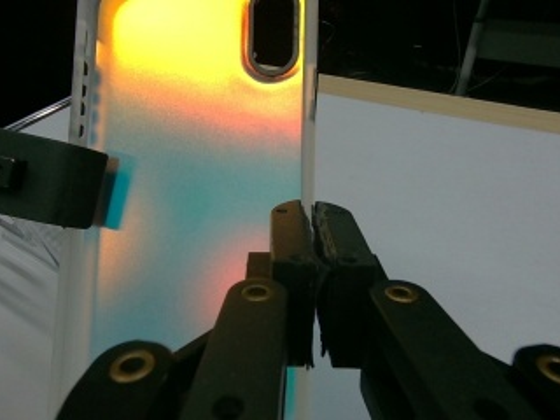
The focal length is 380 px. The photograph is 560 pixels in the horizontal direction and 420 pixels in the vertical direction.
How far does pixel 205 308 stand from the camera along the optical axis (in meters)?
0.162

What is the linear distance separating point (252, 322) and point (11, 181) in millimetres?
120

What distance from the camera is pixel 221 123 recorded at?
0.553 ft

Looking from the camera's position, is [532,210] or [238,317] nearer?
[238,317]

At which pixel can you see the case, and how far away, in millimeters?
[195, 175], 168 millimeters

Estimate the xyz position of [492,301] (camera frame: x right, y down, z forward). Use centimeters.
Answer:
(12.9, 5.6, 23.2)

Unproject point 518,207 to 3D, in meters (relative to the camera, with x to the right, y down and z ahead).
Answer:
(0.182, -0.002, 0.291)

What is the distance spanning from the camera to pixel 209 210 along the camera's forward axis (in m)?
0.166

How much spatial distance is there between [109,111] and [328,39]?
1930 mm

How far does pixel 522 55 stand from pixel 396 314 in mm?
1691

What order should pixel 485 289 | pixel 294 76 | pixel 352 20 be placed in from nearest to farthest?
pixel 294 76, pixel 485 289, pixel 352 20

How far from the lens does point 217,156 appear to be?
168mm

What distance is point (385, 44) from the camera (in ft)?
5.499

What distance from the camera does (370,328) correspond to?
0.076 m

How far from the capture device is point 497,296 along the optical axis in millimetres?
234

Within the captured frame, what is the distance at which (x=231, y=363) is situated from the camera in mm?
57

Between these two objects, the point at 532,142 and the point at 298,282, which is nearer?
the point at 298,282

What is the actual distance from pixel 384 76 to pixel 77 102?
1796 millimetres
